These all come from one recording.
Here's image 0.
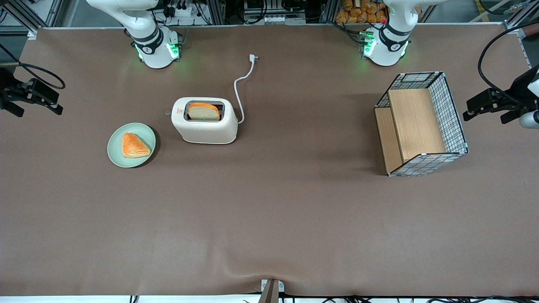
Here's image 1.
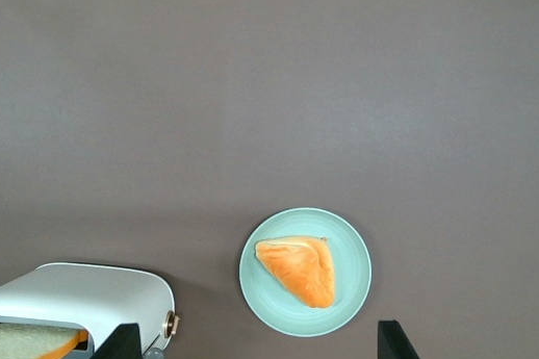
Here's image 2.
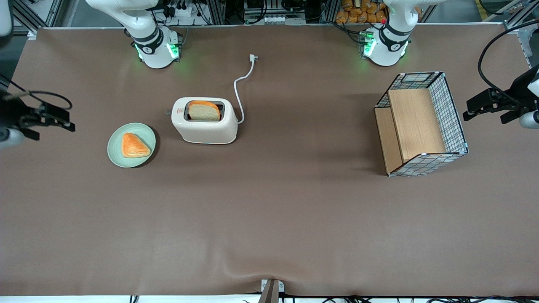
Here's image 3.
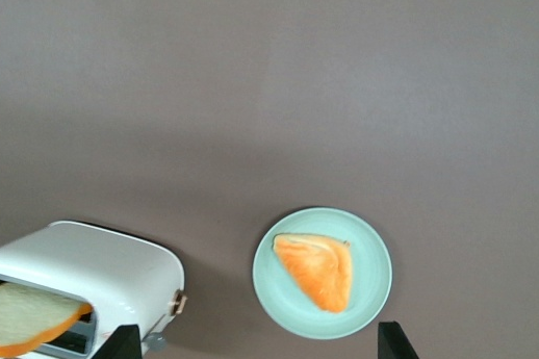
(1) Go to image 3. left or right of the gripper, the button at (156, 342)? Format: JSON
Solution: {"answer": "left"}
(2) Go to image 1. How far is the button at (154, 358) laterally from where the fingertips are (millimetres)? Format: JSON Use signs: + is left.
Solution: {"left_mm": 158}
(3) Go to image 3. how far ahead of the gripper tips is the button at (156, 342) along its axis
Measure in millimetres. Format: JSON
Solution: {"answer_mm": 308}
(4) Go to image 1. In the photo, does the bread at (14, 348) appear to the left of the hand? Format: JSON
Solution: {"answer": true}
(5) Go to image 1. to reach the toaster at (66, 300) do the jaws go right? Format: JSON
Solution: {"answer": false}
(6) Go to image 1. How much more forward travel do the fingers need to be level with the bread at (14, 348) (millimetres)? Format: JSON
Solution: {"answer_mm": 264}
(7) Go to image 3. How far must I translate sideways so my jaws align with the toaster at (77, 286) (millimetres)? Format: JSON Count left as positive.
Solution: {"left_mm": 238}
